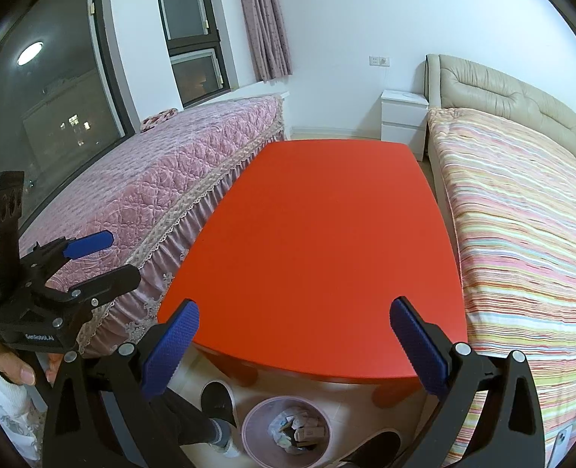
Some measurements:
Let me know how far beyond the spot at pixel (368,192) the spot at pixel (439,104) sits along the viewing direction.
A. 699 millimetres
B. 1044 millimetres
A. 699 millimetres
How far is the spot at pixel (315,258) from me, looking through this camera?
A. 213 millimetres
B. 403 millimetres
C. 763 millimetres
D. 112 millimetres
B. 403 millimetres
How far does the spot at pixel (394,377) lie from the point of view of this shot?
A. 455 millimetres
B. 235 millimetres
B. 235 millimetres
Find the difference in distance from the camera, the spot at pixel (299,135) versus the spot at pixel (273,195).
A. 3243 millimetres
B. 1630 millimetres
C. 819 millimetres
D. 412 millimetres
B. 1630 millimetres
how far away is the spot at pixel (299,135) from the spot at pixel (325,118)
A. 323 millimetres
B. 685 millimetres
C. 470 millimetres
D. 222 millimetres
A. 323 millimetres
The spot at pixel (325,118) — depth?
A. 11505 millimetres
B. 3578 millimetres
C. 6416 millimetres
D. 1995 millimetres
D. 1995 millimetres
